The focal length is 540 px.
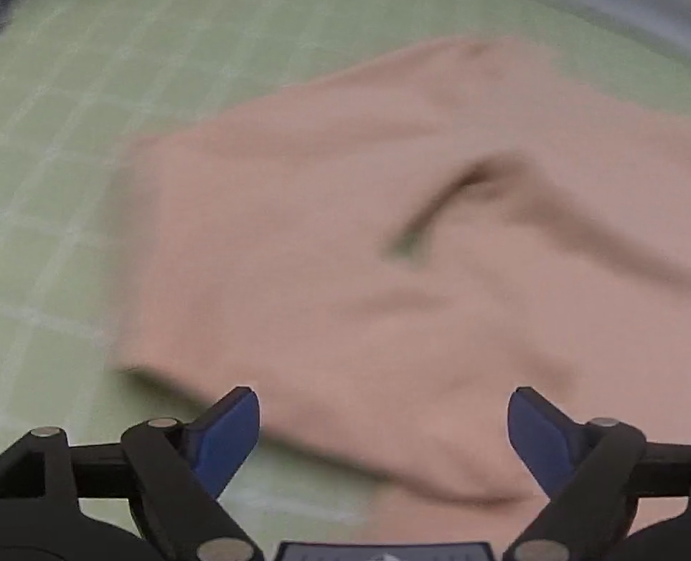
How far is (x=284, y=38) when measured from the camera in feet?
1.127

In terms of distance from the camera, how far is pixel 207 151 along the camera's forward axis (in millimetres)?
282

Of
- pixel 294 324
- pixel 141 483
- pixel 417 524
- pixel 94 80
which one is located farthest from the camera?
pixel 94 80

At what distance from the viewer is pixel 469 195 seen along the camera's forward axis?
0.297 metres

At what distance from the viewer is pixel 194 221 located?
0.846ft

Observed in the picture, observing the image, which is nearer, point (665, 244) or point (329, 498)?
point (329, 498)

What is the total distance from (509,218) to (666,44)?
373mm

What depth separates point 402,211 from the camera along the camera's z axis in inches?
11.14

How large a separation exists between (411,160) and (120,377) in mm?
196

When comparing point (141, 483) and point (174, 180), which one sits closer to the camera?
point (141, 483)

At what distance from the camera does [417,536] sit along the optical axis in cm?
20.1

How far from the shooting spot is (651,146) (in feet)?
1.195

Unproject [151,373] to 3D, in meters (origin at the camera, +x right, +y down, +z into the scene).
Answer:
(-0.083, 0.039, 0.216)

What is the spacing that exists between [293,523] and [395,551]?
147mm

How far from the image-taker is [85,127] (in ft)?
0.907

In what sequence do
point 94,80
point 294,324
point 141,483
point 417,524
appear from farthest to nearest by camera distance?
point 94,80, point 294,324, point 417,524, point 141,483

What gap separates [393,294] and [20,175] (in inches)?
8.40

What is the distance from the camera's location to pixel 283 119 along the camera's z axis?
303mm

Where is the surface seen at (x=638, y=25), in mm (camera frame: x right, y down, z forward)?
(304, -272, 457)

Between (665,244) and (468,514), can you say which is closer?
(468,514)

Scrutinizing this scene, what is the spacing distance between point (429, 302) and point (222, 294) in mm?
99

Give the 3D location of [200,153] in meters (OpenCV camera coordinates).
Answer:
(-0.080, -0.069, 0.280)

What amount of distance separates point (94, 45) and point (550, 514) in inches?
14.63
